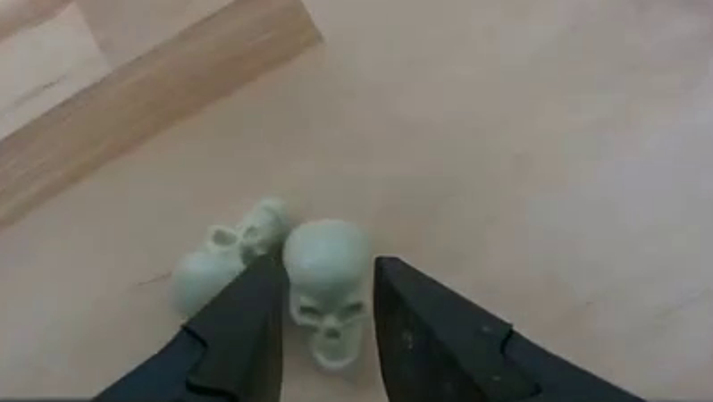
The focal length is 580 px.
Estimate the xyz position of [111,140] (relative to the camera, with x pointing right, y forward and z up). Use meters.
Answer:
(-0.065, 0.145, 0.016)

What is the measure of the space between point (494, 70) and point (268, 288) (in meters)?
0.089

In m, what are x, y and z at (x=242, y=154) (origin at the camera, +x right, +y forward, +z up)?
(-0.029, 0.145, 0.012)

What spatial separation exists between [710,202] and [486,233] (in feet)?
0.169

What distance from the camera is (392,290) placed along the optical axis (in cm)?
9.3

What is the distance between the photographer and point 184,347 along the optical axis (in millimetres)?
68

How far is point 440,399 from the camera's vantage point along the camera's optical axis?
7.7 cm

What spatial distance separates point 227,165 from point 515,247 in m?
0.073

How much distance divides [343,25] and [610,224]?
80mm

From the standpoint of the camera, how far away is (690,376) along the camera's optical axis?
14.3 cm

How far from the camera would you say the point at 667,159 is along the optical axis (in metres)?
0.147

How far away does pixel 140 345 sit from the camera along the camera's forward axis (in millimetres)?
140

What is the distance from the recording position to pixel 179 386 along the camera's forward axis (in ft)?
0.194

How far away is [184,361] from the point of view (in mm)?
65

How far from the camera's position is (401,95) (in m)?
0.148

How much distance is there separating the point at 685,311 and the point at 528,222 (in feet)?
0.130

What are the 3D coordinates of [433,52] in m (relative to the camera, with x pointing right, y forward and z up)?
(0.019, 0.149, 0.038)

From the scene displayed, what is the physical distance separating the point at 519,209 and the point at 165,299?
0.089 m
